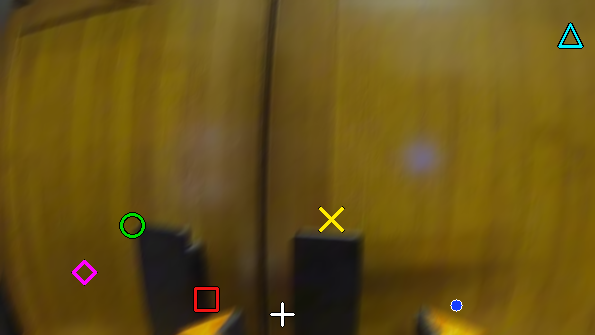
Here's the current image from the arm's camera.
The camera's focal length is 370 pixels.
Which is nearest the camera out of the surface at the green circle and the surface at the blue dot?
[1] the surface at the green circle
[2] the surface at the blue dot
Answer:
2
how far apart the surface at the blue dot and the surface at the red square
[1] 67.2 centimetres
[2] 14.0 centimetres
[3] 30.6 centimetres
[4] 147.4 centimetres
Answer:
2
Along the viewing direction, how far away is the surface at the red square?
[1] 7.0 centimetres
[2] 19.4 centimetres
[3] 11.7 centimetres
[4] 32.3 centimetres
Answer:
2
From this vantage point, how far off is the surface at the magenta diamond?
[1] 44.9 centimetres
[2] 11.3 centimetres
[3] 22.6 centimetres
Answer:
3
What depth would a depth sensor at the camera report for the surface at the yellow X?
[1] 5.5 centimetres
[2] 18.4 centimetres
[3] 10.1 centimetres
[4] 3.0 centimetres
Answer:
2
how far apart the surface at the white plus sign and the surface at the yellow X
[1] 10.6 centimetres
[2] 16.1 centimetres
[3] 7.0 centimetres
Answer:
3
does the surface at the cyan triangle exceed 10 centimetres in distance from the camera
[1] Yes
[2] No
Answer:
1
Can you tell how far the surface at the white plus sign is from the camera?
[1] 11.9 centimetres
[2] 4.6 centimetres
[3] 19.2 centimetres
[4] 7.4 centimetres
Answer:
3
